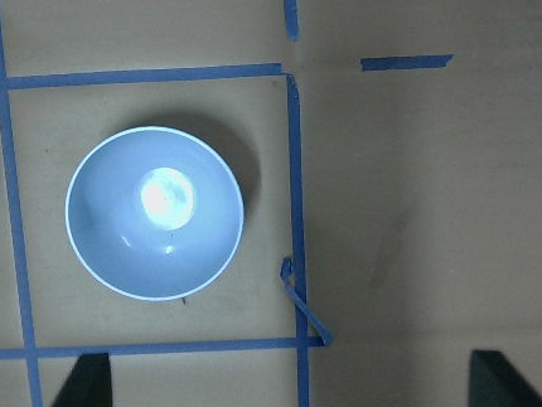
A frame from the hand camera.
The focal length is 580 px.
**Would the light blue bowl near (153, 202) remain out ahead of the end effector after it moves 70 cm forward?**
No

**Q: lateral offset of the light blue bowl from the end effector's fingertips. In centimetres, please. Round it. Just the number. Use signs: + is left.**
9

